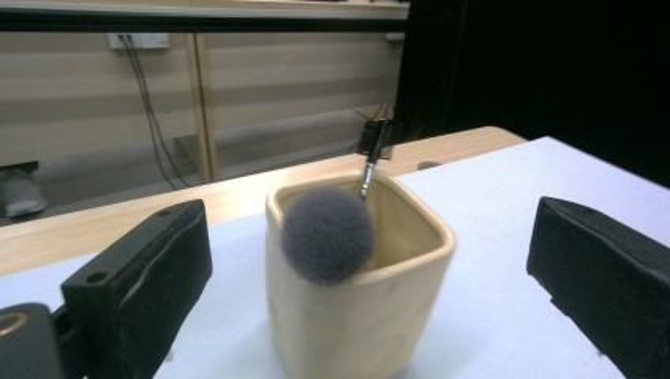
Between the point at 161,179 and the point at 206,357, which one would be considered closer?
the point at 206,357

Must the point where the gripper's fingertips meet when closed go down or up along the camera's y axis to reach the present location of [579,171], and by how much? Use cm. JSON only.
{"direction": "up", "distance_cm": 3.4}

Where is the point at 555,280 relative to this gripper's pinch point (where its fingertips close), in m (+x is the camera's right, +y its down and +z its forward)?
(0.044, 0.015, -0.030)

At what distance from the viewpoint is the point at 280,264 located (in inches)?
6.75

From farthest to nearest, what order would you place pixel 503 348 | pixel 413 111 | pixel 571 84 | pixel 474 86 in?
1. pixel 413 111
2. pixel 474 86
3. pixel 571 84
4. pixel 503 348

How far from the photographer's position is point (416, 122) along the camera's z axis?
1498 millimetres

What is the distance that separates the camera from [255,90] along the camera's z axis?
4.754ft

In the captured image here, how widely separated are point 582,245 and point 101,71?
1.344 meters

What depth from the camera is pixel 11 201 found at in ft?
3.986

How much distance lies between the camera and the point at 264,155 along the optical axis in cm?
176.6

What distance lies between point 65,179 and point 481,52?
1742mm

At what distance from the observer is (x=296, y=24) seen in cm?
98.2

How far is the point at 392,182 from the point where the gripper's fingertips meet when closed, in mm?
98

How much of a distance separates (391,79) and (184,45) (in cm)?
106.8

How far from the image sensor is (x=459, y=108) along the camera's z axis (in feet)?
4.699

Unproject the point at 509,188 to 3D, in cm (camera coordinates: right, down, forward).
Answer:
(21.8, -0.1, 42.8)

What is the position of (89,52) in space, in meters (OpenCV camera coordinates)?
(-0.756, -0.420, 1.044)

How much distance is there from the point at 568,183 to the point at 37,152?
1429mm

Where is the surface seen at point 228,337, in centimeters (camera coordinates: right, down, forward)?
(-7.2, 9.9, 22.8)

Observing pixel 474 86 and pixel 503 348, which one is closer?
pixel 503 348

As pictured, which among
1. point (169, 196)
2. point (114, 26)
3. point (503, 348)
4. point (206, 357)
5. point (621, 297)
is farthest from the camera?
point (114, 26)

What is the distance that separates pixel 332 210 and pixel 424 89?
140.7 cm

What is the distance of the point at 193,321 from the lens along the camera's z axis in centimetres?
23.5

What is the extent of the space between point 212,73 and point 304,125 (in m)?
0.828

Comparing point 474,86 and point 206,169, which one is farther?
point 206,169

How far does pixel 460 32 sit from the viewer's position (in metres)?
1.313

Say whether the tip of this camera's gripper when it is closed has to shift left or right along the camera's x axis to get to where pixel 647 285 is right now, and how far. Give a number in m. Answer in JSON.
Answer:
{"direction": "right", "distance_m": 0.047}
